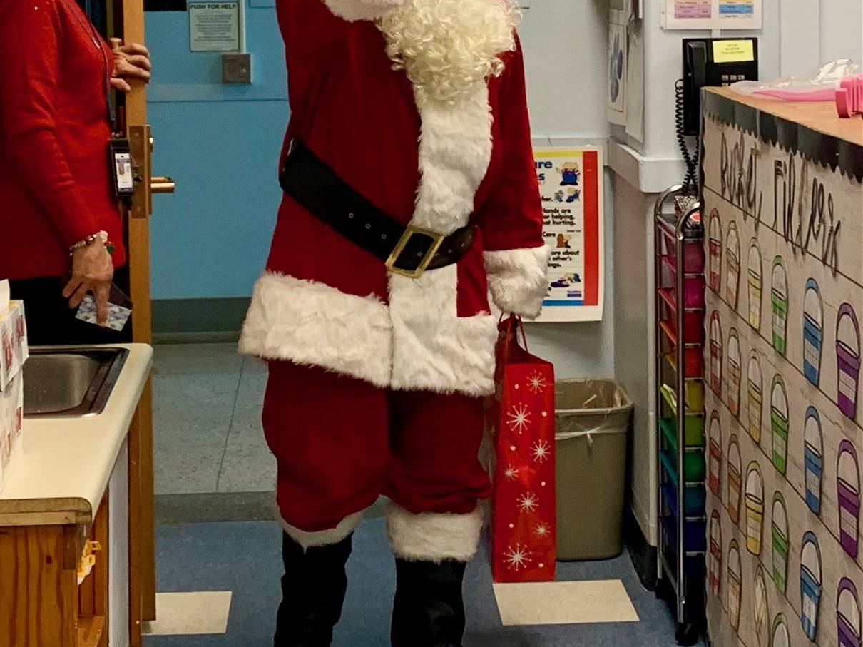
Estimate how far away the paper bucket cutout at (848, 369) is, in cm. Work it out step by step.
Edge pixels: (846, 303), (849, 419)
Physical span ≈ 14.3 cm
Span in pixels = √((849 - 846)² + (419 - 303)²) = 116 px
Focal length ≈ 1470 px
Depth = focal length × physical span / span in pixels = 1470 × 14.3 / 116 = 181.2 cm
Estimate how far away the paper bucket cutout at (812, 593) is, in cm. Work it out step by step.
Edge pixels: (810, 532), (810, 640)
Physical span ≈ 14.6 cm
Span in pixels = 640 - 532 = 108 px
Depth = focal length × physical span / span in pixels = 1470 × 14.6 / 108 = 198.7 cm
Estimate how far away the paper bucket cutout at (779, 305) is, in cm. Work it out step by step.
Edge pixels: (779, 257), (779, 353)
Physical span ≈ 13.9 cm
Span in pixels = 353 - 257 = 96 px
Depth = focal length × physical span / span in pixels = 1470 × 13.9 / 96 = 212.8 cm
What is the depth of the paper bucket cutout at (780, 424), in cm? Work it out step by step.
Edge pixels: (779, 374), (779, 471)
Physical span ≈ 14.2 cm
Span in pixels = 471 - 374 = 97 px
Depth = focal length × physical span / span in pixels = 1470 × 14.2 / 97 = 215.2 cm
